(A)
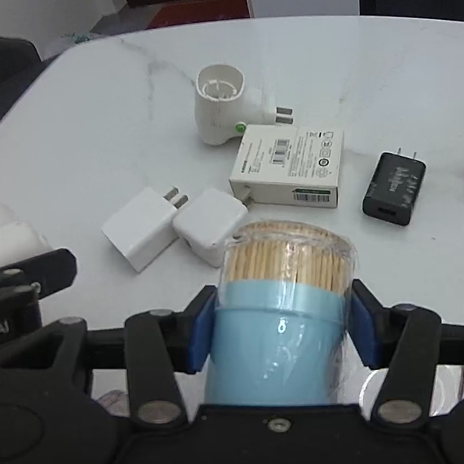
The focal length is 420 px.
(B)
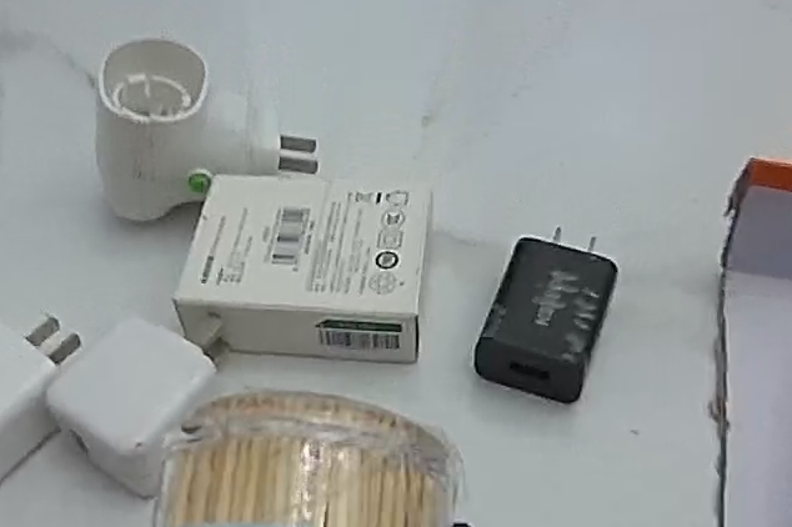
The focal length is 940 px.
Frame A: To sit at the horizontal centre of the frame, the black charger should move left.
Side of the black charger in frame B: right.
